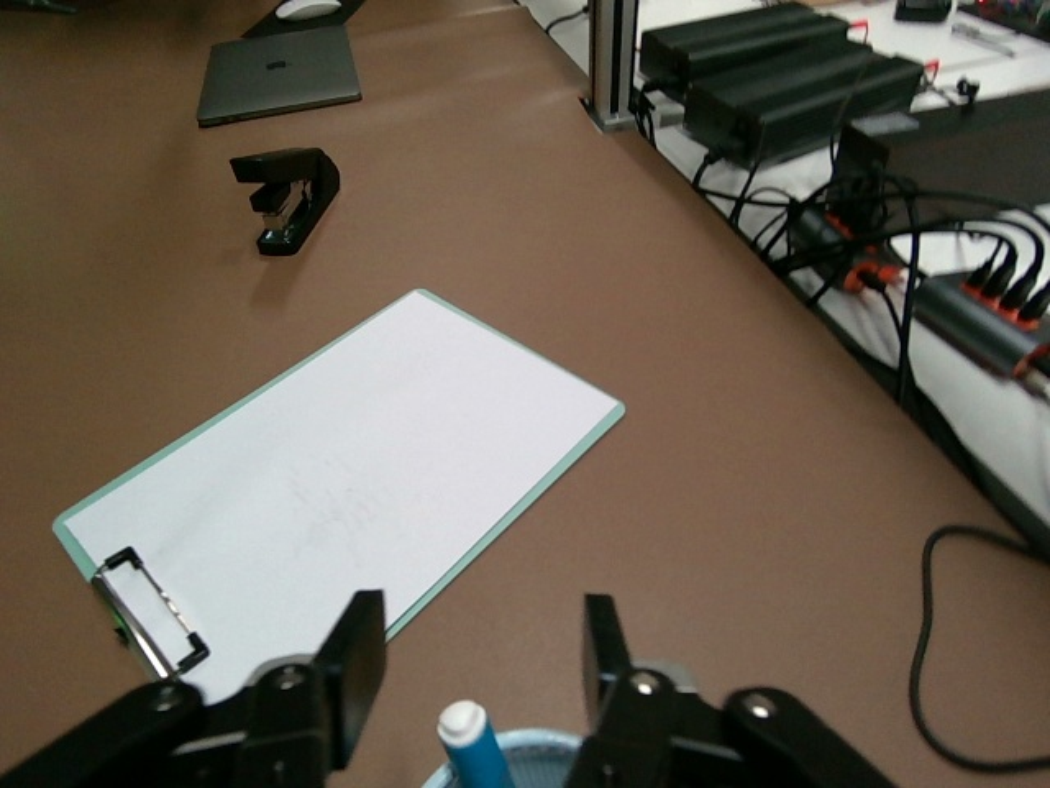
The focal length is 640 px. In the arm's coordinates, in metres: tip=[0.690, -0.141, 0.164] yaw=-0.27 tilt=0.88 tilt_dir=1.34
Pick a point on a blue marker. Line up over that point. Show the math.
Blue marker: at (478, 751)
Where the gripper would land: (523, 785)
Gap right in the image ≈ -0.001 m
Gap up in the image ≈ -0.028 m (as if seen from straight overhead; perspective puts the point's pixel above the landing spot)
Image right, in the arm's axes = (cos(yaw), sin(yaw)) = (cos(-0.27), sin(-0.27)) = (0.964, -0.267)
Image up, in the arm's axes = (-sin(yaw), cos(yaw)) = (0.267, 0.964)
Move = gap right × image right + gap up × image up = -0.001 × (0.964, -0.267) + (-0.028) × (0.267, 0.964) = (-0.008, -0.027) m
Goal = tip + move = (0.690, -0.141) + (-0.008, -0.027) = (0.682, -0.168) m
Length of the move = √((-0.008)² + (-0.027)²) = 0.028 m
Lined up before the move (within 0.02 m)? 0.028 ≥ 0.02, so no
